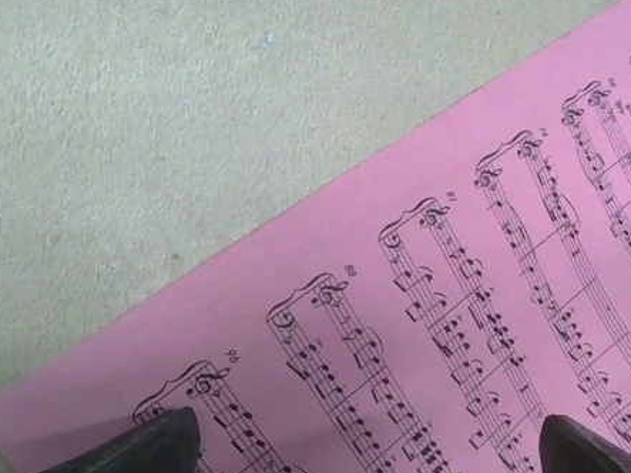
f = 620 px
The along-axis distance from the fingertips to the pink page works out to 87 mm.
Measured against the claw, the pink page lies right.
